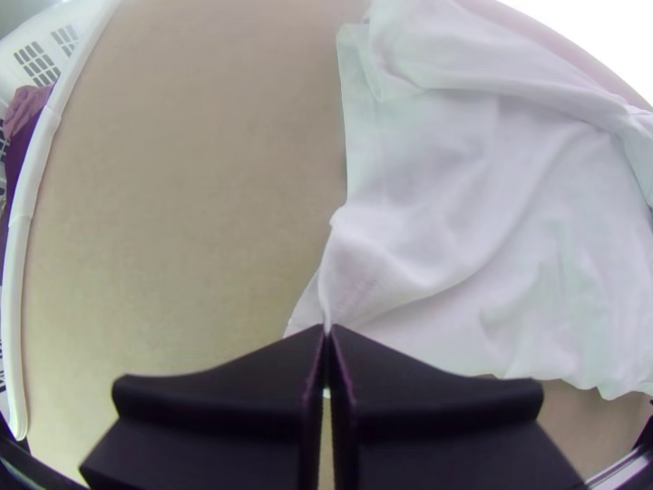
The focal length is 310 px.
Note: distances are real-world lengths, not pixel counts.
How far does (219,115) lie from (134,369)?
0.199 metres

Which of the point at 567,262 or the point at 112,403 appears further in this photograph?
the point at 567,262

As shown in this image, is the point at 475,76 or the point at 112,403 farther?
the point at 475,76

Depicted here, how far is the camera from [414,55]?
0.776ft

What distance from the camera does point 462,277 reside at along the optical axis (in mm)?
197

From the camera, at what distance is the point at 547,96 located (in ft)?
0.799

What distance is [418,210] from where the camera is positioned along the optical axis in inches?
8.09

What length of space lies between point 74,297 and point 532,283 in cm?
36.2

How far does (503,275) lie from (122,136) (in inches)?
12.61

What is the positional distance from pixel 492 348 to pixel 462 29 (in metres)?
0.319

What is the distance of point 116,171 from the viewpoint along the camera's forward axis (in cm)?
20.1

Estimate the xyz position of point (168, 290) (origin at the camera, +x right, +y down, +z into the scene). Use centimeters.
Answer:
(-10.8, 3.1, 19.2)

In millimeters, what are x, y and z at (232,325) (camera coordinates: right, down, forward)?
(-61, 52, 193)

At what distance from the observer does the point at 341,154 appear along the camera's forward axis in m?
0.220

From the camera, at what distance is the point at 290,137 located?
0.715 ft

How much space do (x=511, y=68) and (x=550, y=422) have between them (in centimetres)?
36.4

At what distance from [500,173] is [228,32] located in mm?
270

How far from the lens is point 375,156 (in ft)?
0.710

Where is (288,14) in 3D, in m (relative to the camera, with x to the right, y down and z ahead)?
(-0.036, -0.221, 0.240)

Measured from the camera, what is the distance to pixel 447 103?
0.758ft
